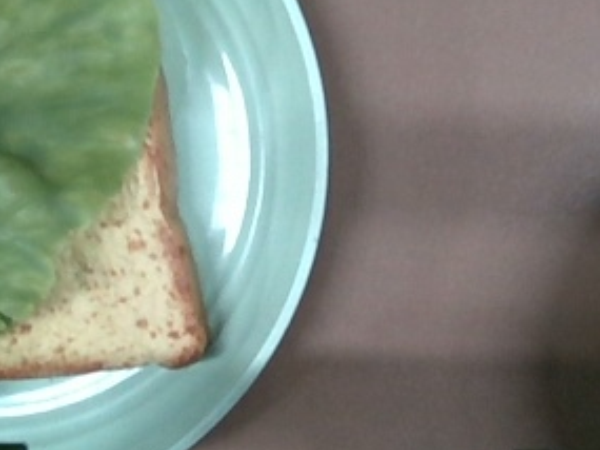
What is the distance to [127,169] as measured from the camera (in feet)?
0.691

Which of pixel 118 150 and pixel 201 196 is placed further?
pixel 201 196

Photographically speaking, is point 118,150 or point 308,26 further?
point 308,26

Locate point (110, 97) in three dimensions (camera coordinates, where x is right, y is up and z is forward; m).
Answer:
(-0.048, 0.032, 0.207)

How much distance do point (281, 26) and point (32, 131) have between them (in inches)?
2.69

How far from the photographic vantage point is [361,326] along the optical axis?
241 mm

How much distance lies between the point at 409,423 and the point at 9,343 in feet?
0.378

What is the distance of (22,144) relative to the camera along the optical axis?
0.668 feet

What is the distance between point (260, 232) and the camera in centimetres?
22.8

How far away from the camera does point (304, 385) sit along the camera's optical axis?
0.243 metres

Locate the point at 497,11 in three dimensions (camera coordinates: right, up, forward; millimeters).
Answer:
(58, 62, 233)

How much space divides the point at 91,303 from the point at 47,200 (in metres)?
0.032

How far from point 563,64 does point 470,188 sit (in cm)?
4.5

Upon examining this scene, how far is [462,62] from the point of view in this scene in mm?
234

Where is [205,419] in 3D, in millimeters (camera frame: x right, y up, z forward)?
(-25, -51, 217)

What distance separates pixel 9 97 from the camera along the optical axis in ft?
0.669

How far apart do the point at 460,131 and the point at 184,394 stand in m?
0.108

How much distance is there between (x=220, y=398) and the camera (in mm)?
218

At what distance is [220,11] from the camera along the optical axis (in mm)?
221

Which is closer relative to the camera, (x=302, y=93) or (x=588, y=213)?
(x=302, y=93)

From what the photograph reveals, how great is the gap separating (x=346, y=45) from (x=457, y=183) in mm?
52
